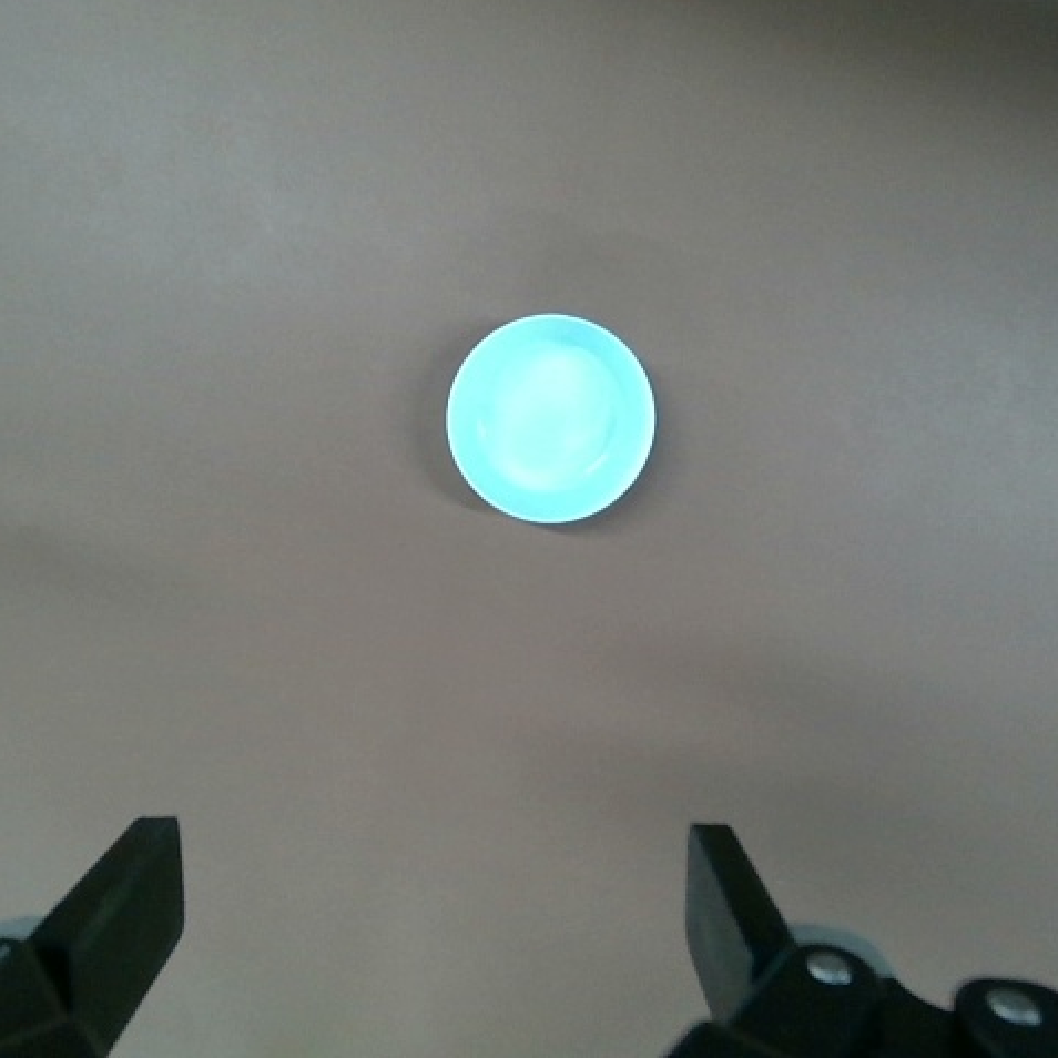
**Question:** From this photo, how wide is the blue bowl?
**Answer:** 12.2 cm

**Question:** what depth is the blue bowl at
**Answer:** 53.3 cm

